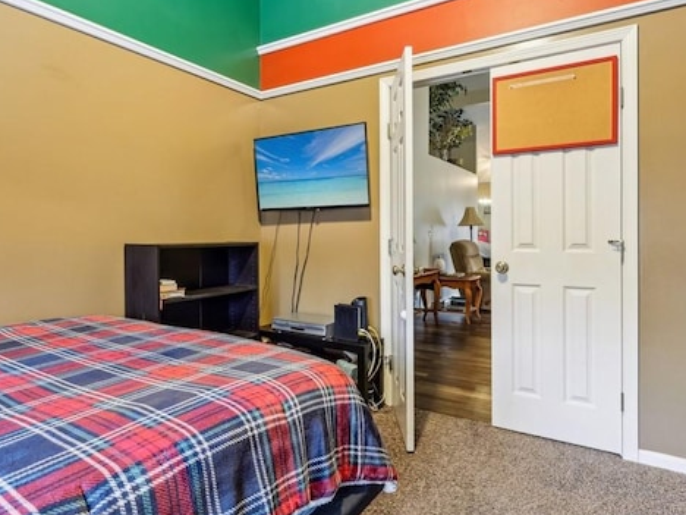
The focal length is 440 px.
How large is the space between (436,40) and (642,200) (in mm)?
1476

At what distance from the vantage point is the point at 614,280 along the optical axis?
7.58ft

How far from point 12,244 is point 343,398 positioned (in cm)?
176

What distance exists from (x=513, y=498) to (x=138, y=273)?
2.12 m

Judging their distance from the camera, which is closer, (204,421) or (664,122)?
(204,421)

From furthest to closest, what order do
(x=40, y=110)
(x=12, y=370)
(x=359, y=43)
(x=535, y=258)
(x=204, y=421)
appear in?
1. (x=359, y=43)
2. (x=535, y=258)
3. (x=40, y=110)
4. (x=12, y=370)
5. (x=204, y=421)

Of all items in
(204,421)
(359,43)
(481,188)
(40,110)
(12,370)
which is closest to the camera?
(204,421)

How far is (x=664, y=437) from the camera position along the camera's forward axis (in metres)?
2.23

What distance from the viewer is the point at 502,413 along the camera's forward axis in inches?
104

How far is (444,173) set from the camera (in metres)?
6.61

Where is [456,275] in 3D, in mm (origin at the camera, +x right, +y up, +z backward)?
(1431, -212, -5693)

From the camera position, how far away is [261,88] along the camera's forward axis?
11.1 feet

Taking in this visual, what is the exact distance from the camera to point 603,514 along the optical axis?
6.04 ft

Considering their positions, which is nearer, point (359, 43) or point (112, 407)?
point (112, 407)

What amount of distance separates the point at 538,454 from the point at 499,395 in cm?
38

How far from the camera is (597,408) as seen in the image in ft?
7.80

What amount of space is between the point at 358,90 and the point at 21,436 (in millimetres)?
2729

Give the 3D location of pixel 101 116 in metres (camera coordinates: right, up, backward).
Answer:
(-1.32, 0.77, -2.32)

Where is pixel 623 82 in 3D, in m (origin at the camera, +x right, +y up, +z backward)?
(1.39, 0.87, -2.23)

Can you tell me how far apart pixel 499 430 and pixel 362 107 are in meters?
2.18

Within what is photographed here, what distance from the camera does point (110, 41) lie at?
2.34 metres

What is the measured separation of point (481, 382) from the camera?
343cm

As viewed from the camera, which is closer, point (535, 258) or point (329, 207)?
point (535, 258)
